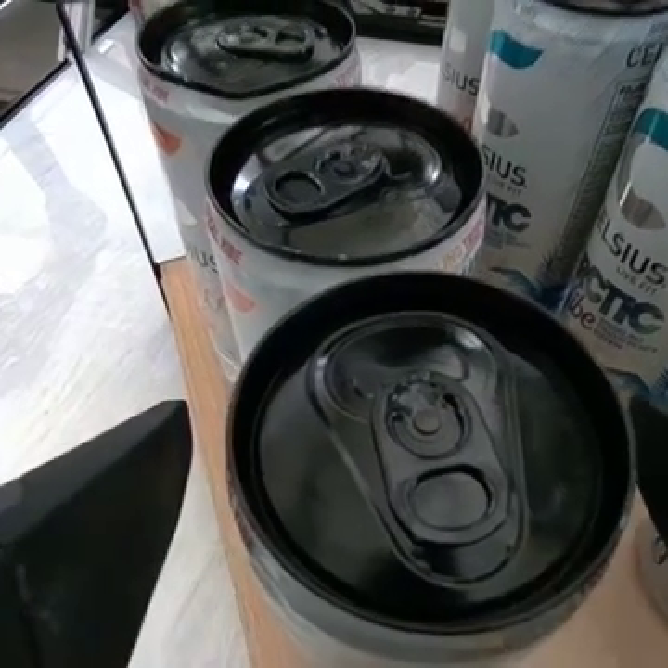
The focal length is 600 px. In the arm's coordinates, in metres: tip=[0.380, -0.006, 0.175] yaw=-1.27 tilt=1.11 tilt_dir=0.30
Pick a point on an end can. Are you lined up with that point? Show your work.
End can: at (429, 446)
Where the gripper would land if lowered straight down: (407, 433)
Error right in the image: about 0.001 m
Error up in the image: about -0.015 m
Image right, in the arm's axes = (cos(yaw), sin(yaw)) = (cos(-1.27), sin(-1.27)) = (0.296, -0.955)
Image up, in the arm's axes = (-sin(yaw), cos(yaw)) = (0.955, 0.296)
Move = error right * image right + error up * image up = 0.001 * (0.296, -0.955) + (-0.015) * (0.955, 0.296) = (-0.014, -0.005) m
Goal = tip + move = (0.380, -0.006) + (-0.014, -0.005) = (0.366, -0.011) m
Length of the move = sqrt((-0.014)^2 + (-0.005)^2) = 0.015 m
Lined up (within 0.02 m)? 0.015 < 0.02, so yes
